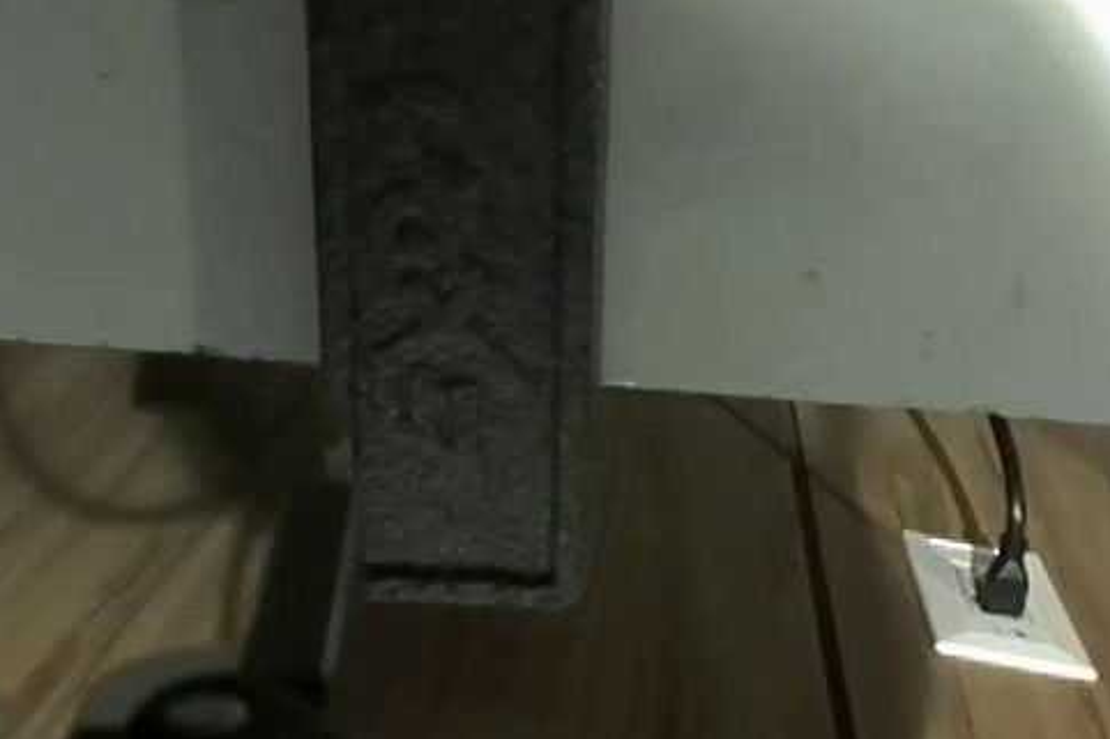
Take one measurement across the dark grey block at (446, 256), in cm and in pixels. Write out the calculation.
True span ≈ 4.9 cm
Edge pixels: (318, 256), (599, 256)
Apparent span = 599 - 318 = 281 px
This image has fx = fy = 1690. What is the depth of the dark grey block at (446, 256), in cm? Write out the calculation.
Distance from the camera = focal length * true span / apparent span = 1690 * 4.9 / 281 = 29.5 cm
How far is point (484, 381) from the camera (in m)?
0.302
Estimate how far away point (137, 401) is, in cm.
102.2
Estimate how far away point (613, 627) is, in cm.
85.7
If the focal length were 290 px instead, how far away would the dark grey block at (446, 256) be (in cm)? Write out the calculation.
Distance from the camera = focal length * true span / apparent span = 290 * 4.9 / 281 = 5.1 cm
